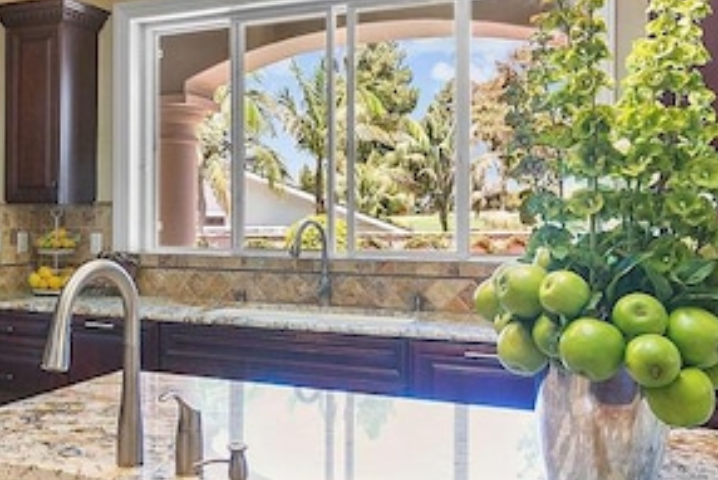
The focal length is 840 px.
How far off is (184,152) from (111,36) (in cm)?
79

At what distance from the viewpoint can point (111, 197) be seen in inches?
186

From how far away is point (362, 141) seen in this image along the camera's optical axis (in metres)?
4.30

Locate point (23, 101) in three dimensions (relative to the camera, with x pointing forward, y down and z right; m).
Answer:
(4.46, -0.77, -1.87)

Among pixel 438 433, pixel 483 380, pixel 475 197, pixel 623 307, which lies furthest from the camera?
pixel 475 197

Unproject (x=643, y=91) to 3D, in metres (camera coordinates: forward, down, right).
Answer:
(1.11, -0.19, 0.36)

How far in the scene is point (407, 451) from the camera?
5.56 ft

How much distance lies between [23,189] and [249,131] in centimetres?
128

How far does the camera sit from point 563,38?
115 cm

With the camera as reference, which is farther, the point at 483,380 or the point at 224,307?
the point at 224,307

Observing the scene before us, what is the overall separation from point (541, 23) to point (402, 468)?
0.85 metres

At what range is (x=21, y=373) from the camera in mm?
4170

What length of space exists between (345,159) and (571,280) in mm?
3268

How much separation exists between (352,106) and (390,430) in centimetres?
270

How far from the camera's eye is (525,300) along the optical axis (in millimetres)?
1169

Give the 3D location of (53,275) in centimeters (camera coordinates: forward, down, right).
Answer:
(457, 19, -171)

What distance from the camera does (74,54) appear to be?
4471 mm

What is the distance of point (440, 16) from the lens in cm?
417

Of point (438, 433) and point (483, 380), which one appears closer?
point (438, 433)

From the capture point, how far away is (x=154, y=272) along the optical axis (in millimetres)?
4688

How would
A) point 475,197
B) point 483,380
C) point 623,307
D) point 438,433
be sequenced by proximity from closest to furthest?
point 623,307 < point 438,433 < point 483,380 < point 475,197

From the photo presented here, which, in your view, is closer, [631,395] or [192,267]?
[631,395]

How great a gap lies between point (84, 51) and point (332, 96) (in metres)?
1.47
